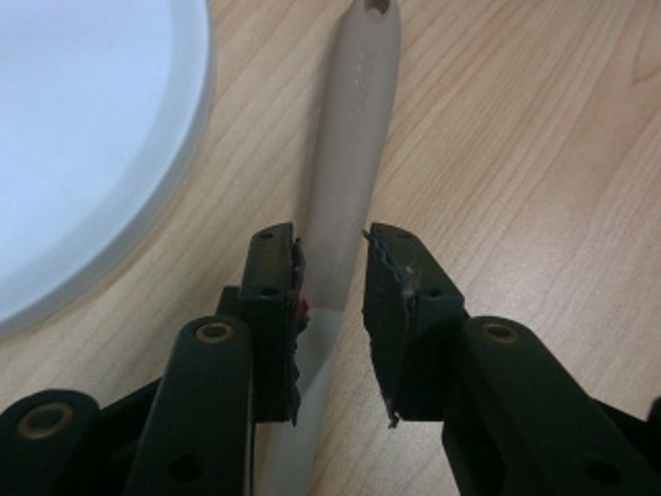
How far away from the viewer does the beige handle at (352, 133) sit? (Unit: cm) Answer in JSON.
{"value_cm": 14.0}

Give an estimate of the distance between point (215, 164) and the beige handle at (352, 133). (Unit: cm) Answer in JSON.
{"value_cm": 4.7}

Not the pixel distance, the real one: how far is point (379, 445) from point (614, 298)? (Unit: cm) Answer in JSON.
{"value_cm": 8.8}

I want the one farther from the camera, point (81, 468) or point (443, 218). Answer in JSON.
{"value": "point (443, 218)"}

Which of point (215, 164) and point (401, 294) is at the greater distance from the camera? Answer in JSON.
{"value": "point (215, 164)"}

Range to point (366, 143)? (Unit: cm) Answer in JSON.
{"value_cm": 14.1}

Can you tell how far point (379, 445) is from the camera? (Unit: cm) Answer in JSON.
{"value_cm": 13.2}

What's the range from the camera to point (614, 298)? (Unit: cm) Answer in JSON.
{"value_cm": 15.1}

